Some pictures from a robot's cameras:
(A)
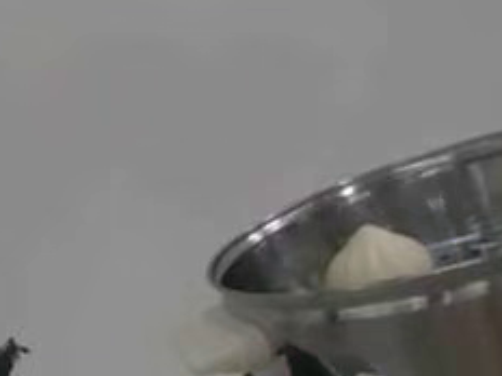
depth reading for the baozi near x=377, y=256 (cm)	51.3
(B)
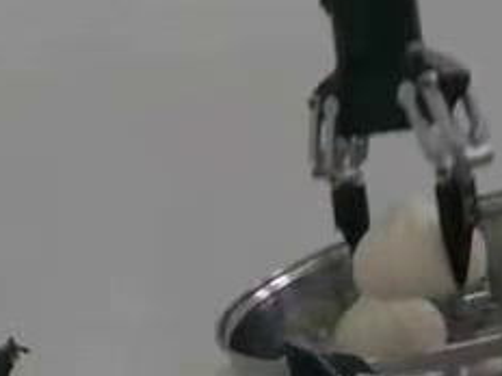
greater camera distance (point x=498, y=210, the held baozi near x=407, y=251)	point x=498, y=210
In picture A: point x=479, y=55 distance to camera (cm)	79.8
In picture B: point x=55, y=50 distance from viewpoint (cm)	66.9
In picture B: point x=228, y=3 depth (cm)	71.7
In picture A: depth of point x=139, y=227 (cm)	70.6
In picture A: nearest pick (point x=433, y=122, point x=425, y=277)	point x=425, y=277
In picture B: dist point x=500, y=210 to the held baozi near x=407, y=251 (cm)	14.9
